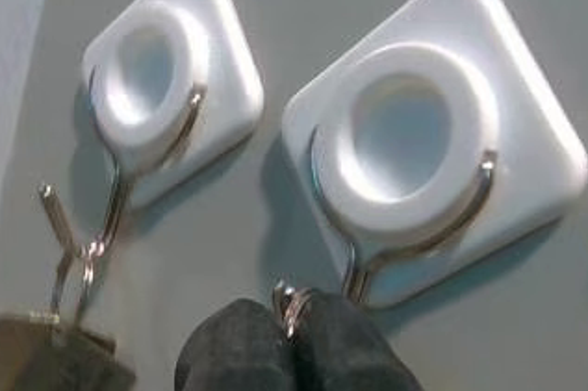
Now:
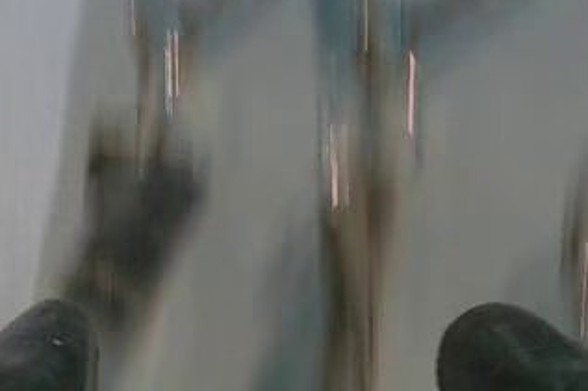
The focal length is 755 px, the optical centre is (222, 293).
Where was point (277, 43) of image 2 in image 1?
[219, 229]
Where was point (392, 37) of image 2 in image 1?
[351, 267]
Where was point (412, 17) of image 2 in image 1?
[377, 249]
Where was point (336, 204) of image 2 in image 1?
out of view
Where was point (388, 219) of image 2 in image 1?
out of view
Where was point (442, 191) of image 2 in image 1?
out of view
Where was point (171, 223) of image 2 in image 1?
out of view
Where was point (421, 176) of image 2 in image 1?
out of view
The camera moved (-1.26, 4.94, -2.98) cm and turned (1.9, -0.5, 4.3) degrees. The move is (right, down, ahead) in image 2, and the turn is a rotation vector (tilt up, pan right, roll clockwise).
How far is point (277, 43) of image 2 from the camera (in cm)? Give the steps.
Same point in image 1: (219, 229)
Lens distortion: small
With the camera's turn undone = (219, 229) rotated by (-1.9, 0.5, -4.3) degrees = (222, 254)
Parallax in y = 254 - 43 = 211 px
Pixels from centre = 254 - 293 = -39 px
Depth = (focal length * move down - pixels from centre * move ahead) / parallax = (755 * 4.94 - (-39) * (-2.98)) / 211 = (3729.7 - 116.22) / 211 = 3613.48 / 211 = 17.1 cm
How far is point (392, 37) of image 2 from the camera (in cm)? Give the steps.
Same point in image 1: (351, 267)
Lens distortion: small
With the camera's turn undone = (351, 267) rotated by (-1.9, 0.5, -4.3) degrees = (356, 282)
Parallax in y = 282 - 37 = 245 px
Pixels from centre = 282 - 293 = -11 px
Depth = (focal length * move down - pixels from centre * move ahead) / parallax = (755 * 4.94 - (-11) * (-2.98)) / 245 = (3729.7 - 32.78) / 245 = 3696.92 / 245 = 15.1 cm
